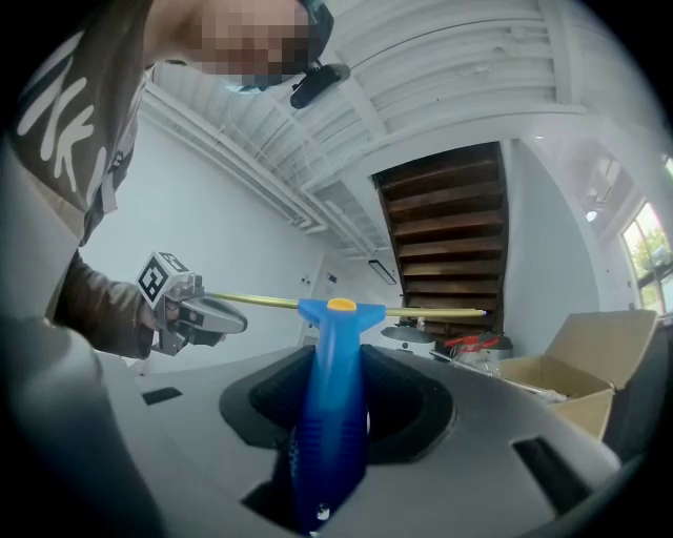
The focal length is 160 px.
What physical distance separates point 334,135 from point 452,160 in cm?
116.6

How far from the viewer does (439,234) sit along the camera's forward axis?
1566 mm

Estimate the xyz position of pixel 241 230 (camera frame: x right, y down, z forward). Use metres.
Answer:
(-1.200, -0.468, 1.774)

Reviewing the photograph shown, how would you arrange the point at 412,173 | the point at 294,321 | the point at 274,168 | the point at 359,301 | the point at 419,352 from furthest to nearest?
the point at 359,301 > the point at 294,321 > the point at 274,168 > the point at 412,173 > the point at 419,352

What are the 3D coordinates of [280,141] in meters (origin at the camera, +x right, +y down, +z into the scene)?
(-0.653, -1.442, 1.461)

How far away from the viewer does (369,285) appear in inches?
161.43

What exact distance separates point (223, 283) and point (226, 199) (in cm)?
101.3

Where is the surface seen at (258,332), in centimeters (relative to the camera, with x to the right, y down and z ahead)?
(-105.0, 85.1, 188.3)

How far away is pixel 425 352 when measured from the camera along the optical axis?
1133 mm

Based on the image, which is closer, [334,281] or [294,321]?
[294,321]

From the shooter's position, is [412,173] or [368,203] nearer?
[412,173]

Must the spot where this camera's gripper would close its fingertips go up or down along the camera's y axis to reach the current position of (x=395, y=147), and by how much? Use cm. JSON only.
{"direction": "up", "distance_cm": 106.1}

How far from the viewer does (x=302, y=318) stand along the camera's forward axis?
2.461 metres

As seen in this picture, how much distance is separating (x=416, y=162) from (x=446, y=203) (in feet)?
1.740

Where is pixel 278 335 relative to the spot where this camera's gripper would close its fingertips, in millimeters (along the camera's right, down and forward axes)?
(-851, 922, 2001)

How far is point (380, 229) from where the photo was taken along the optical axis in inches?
85.57

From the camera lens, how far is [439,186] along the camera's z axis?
132.7 cm

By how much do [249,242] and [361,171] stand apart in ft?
5.094

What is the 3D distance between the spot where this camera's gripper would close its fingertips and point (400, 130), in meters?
1.498

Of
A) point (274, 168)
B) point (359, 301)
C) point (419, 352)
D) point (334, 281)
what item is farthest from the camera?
point (359, 301)

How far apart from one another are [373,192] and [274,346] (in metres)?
2.379

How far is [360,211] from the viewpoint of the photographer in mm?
2342

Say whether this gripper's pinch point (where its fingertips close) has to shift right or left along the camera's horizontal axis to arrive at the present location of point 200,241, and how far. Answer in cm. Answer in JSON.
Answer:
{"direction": "left", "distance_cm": 149.0}

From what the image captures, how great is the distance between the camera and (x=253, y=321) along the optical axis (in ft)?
6.083

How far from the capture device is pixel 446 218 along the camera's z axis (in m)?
1.441

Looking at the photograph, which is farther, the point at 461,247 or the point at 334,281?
the point at 334,281

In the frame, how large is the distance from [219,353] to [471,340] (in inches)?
89.08
